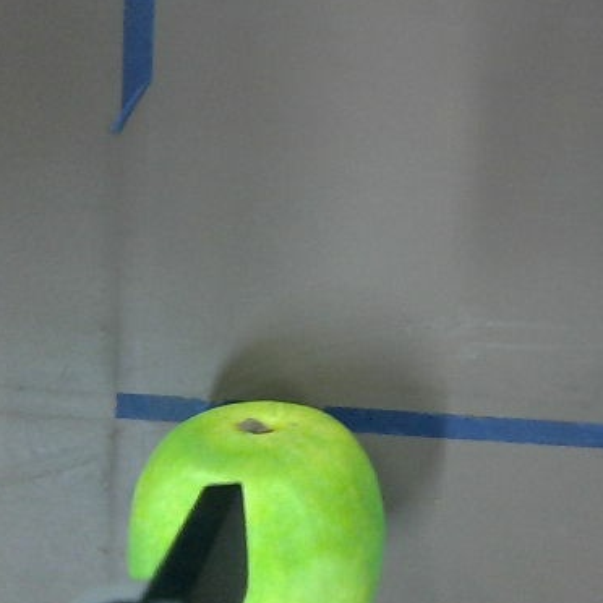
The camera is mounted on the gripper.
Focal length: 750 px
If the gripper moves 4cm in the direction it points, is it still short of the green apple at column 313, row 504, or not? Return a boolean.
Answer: True
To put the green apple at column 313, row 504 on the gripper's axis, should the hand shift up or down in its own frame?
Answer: Down.
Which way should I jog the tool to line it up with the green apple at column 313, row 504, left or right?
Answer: Left.
